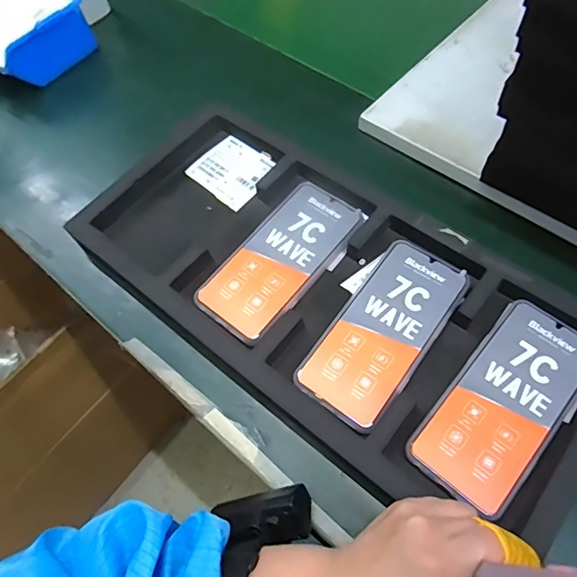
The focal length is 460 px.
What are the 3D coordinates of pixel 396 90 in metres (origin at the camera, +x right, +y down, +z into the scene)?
(0.123, -0.224, 0.522)

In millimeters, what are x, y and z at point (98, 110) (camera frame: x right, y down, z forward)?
(-236, -222, 596)

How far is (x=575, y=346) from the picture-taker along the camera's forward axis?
35.2 centimetres

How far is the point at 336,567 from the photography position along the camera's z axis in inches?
10.31

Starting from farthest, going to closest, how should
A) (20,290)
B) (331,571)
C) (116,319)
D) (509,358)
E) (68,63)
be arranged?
(20,290)
(68,63)
(116,319)
(509,358)
(331,571)

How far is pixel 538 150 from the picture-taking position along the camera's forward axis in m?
0.413

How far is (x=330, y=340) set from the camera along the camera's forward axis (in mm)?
385

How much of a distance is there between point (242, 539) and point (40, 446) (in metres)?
0.616

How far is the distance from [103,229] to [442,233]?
33.3 cm

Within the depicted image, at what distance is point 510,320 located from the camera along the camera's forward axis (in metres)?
0.370

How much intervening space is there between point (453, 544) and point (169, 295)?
11.57 inches

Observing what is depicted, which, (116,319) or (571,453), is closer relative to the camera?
(571,453)

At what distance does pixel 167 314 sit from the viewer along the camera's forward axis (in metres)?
0.400

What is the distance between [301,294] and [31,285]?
0.837 m

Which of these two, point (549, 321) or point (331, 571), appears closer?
point (331, 571)

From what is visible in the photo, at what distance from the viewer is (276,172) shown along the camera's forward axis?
1.555 feet

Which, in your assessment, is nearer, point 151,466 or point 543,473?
point 543,473

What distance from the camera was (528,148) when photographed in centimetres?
41.0

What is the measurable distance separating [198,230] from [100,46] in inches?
14.35

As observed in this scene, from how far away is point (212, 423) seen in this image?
1.268 ft

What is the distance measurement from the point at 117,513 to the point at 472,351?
0.929 feet

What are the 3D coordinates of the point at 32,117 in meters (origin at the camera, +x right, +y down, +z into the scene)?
(-0.321, -0.215, 0.605)

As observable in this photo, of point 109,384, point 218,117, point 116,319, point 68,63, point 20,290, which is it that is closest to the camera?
point 116,319
